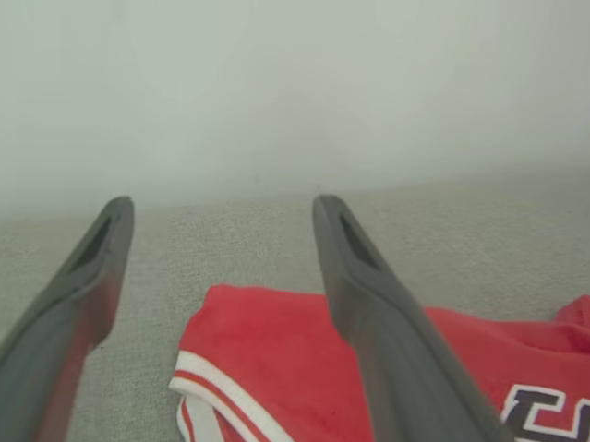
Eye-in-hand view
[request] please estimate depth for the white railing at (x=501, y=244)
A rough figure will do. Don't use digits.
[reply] Not visible.
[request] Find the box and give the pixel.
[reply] No box visible.
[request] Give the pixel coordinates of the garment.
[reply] (x=275, y=390)
